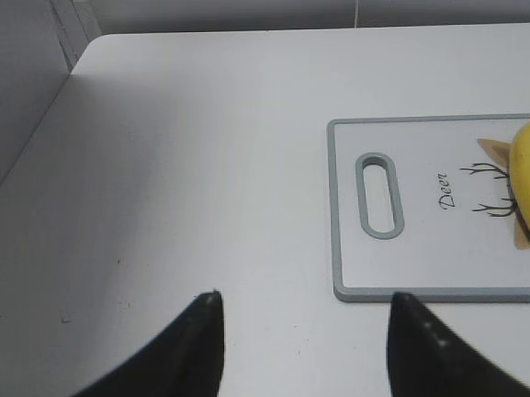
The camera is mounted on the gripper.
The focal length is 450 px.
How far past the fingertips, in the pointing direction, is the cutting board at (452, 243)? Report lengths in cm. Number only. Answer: 27.2
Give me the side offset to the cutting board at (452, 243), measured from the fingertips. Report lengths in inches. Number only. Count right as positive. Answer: +5.4
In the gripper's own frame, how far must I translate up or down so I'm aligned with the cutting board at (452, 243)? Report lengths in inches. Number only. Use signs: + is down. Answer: +4.0
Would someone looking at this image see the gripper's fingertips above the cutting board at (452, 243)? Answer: no
